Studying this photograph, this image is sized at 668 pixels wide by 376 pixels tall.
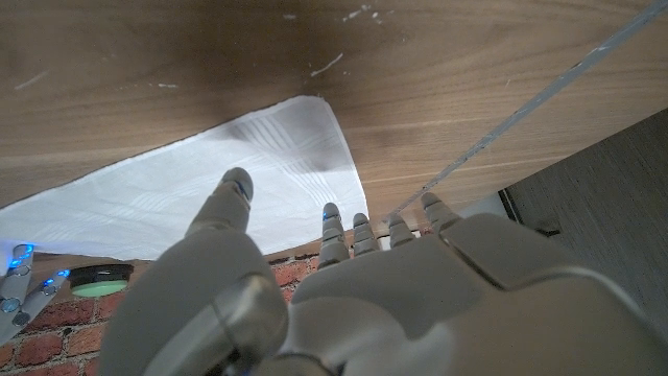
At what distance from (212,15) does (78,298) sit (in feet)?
2.928

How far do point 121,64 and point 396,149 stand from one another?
0.660 ft

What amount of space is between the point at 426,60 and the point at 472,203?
490 mm

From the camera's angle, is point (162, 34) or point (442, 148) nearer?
point (162, 34)

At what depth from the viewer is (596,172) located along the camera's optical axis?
1.168 m

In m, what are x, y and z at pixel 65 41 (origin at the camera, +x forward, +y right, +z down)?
(0.090, -0.102, -0.054)

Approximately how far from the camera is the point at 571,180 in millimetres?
1273

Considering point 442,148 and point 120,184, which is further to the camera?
point 442,148

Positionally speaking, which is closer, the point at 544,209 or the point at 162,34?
the point at 162,34

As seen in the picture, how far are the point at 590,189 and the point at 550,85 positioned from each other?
1.549 metres

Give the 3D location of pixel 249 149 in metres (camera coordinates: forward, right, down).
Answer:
(0.178, -0.061, -0.031)

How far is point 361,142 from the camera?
202 millimetres

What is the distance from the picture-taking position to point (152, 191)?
8.03 inches

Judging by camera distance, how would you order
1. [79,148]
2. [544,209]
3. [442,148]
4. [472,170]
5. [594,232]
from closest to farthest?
[79,148] → [442,148] → [472,170] → [594,232] → [544,209]

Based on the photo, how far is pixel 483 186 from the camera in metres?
0.422

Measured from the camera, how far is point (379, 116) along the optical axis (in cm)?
17.4

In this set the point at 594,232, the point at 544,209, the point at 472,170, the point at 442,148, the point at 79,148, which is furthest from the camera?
the point at 544,209

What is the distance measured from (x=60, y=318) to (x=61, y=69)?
33.66 inches

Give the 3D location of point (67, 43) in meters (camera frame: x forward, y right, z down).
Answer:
(0.091, -0.102, -0.054)

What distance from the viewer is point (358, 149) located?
8.37 inches

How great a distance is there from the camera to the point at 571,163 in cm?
126.8

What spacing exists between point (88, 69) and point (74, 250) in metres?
0.321

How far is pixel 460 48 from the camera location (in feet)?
0.433
